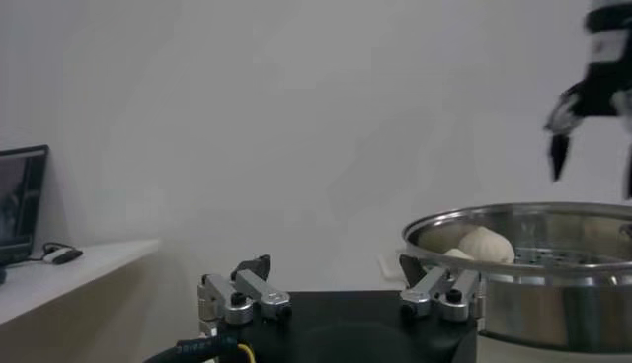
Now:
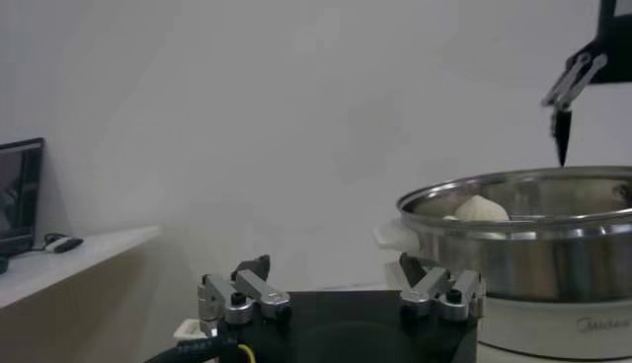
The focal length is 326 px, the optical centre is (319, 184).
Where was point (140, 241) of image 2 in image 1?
[140, 254]
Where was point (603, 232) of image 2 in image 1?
[615, 282]
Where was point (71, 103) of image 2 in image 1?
[78, 111]
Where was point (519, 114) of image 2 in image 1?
[525, 143]
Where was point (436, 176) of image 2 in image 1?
[440, 200]
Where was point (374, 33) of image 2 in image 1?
[384, 56]
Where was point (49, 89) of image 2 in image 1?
[58, 97]
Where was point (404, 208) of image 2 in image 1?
[409, 237]
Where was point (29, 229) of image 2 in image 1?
[27, 237]
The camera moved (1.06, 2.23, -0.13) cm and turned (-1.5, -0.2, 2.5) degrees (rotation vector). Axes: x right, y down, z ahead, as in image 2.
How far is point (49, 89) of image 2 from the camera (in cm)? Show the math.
In image 1: (58, 97)
Lens distortion: small
Without the rotation = (58, 97) rotated by (1.5, 0.2, -2.5) degrees = (54, 100)
Parallax in y = 100 − 89 = 11 px
Pixels from centre = 100 − 184 = -84 px
Depth = (focal length × move down − pixels from centre × move ahead) / parallax = (326 × 2.23 − (-84) × (-0.13)) / 11 = (726.98 − 10.92) / 11 = 716.06 / 11 = 65.1 cm
